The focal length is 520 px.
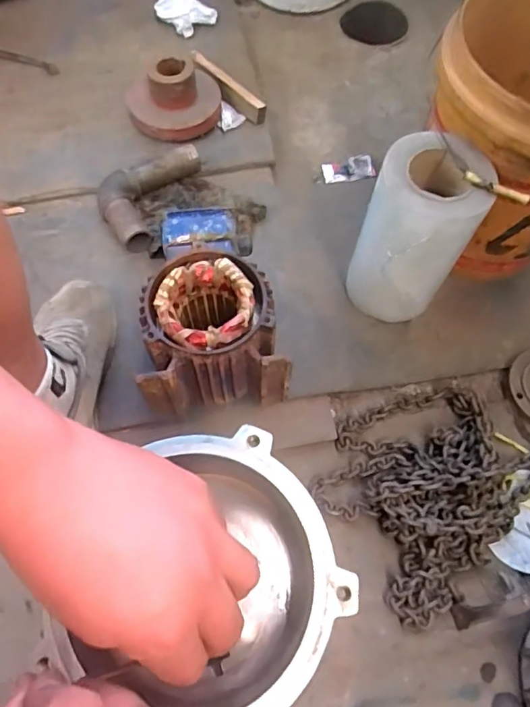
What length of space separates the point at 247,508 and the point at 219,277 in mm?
340

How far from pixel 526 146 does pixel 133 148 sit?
0.643 m

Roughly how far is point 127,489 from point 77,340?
495 millimetres

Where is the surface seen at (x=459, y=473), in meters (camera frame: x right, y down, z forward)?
(0.250, 0.154, 0.673)

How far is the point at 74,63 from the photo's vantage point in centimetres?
101.2

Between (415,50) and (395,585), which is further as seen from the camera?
(415,50)

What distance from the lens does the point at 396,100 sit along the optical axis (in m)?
0.990

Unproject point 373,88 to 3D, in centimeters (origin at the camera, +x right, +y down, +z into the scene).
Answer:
(21.4, -52.4, 103.3)

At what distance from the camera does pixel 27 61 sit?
1015 millimetres

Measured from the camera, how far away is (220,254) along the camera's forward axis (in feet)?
2.099

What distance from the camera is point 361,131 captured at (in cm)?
98.2

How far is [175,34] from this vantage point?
40.57 inches

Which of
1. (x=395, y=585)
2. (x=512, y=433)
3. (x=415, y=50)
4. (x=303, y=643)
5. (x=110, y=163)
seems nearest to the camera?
(x=303, y=643)

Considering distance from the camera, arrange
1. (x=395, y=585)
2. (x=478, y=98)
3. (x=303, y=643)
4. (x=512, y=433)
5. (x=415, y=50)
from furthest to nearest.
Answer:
(x=415, y=50) > (x=512, y=433) > (x=395, y=585) > (x=478, y=98) > (x=303, y=643)

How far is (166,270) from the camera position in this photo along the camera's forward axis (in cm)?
62.7

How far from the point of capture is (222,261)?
62.7cm

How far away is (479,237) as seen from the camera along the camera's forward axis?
2.468ft

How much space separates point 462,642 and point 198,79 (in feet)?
3.148

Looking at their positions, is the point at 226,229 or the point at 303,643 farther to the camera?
the point at 226,229

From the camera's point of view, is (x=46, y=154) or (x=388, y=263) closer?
(x=388, y=263)

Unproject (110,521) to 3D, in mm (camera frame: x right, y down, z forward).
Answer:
(-69, 75, 234)

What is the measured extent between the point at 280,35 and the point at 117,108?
1.337ft

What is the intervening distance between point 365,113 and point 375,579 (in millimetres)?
814
